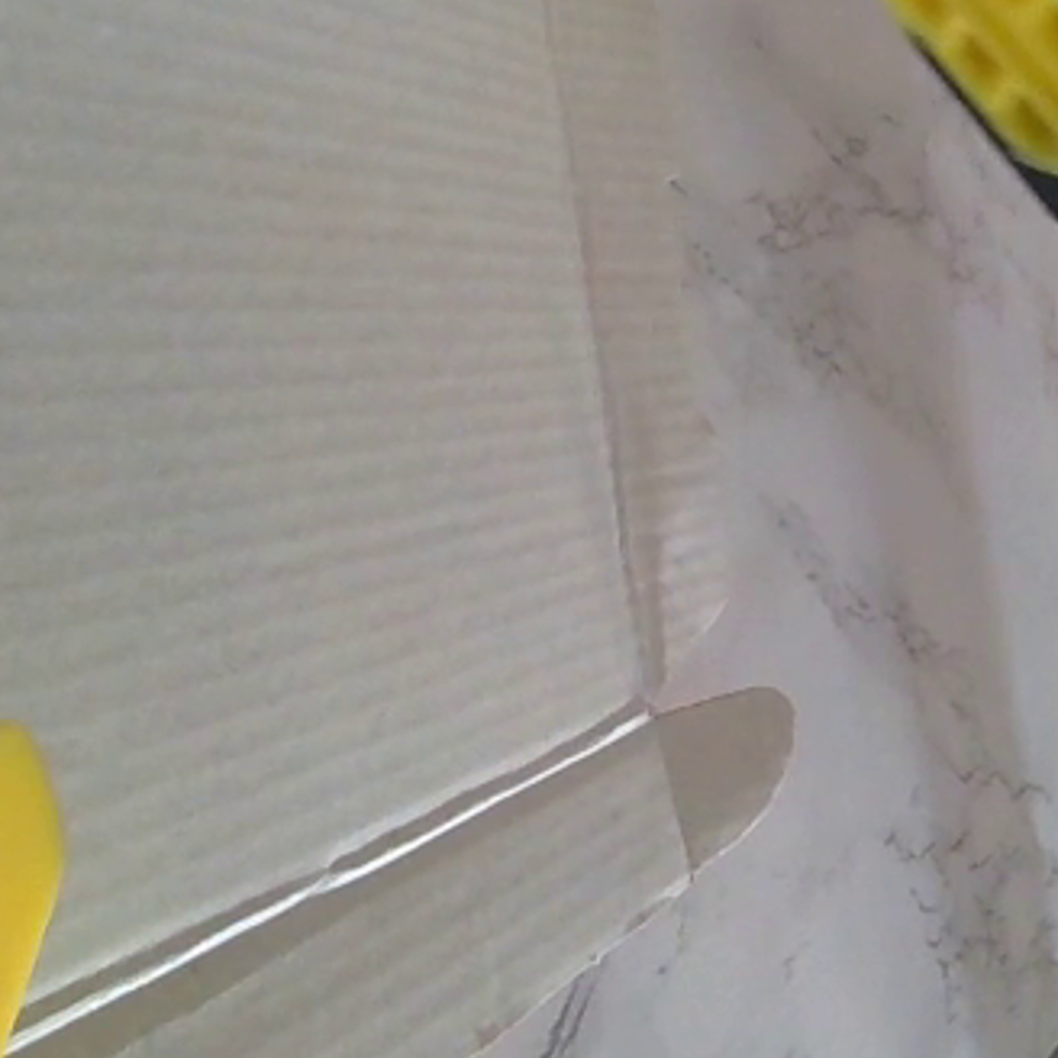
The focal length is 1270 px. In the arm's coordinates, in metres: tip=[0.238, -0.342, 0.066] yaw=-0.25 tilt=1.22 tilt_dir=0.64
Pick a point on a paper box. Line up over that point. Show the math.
Paper box: pixel (130, 282)
Spot straight below the gripper: (183, 789)
Offset right in the image ~ -0.013 m
Offset up in the image ~ 0.048 m
Image right, in the arm's axes = (cos(yaw), sin(yaw)) = (cos(-0.25), sin(-0.25)) = (0.969, -0.247)
Image up, in the arm's axes = (-sin(yaw), cos(yaw)) = (0.247, 0.969)
Move = offset right * image right + offset up * image up = -0.013 * (0.969, -0.247) + 0.048 * (0.247, 0.969) = (-0.001, 0.050) m
Goal = tip + move = (0.238, -0.342) + (-0.001, 0.050) = (0.237, -0.292) m
Distance to move = sqrt((-0.001)**2 + 0.050**2) = 0.050 m
Already lined up (within 0.02 m)? 0.050 >= 0.02, so no
